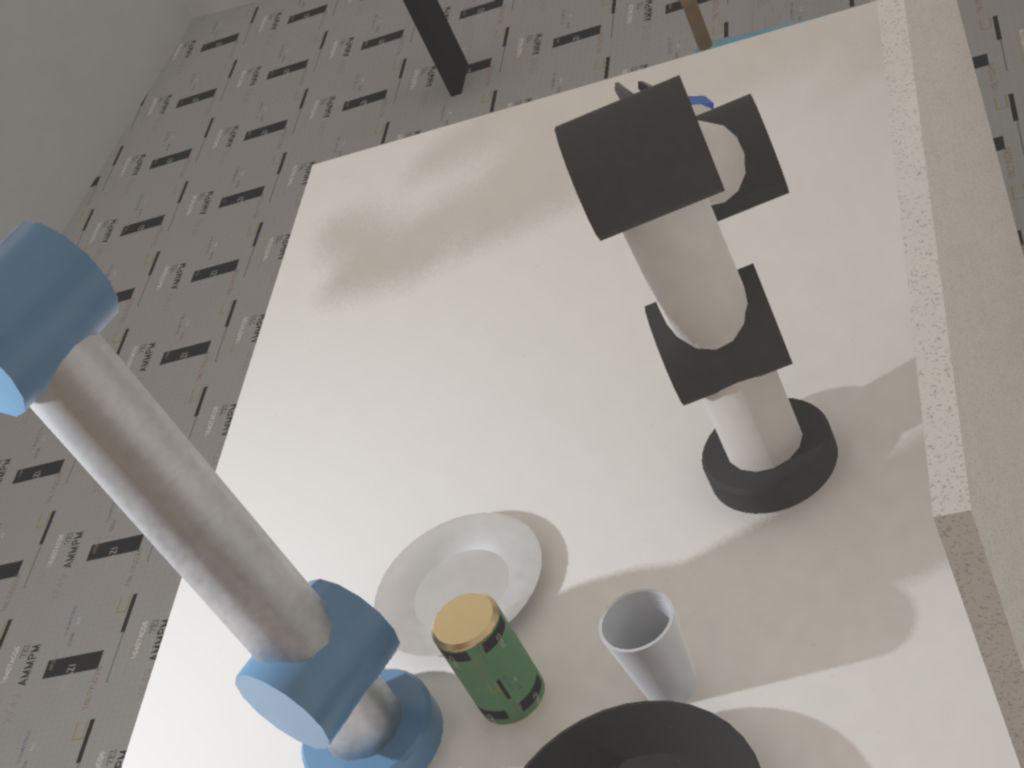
Ranking the plate at x=455, y=570 and the can at x=488, y=658 by depth, the farther comes out as the plate.
The cup at x=656, y=660 appears at a camera distance of 146 centimetres.
Pixel x=159, y=618 is farther from the camera than pixel x=127, y=462 by 196 centimetres.
The Euclidean distance from the can at x=488, y=658 to pixel x=715, y=121 measures 53 centimetres.
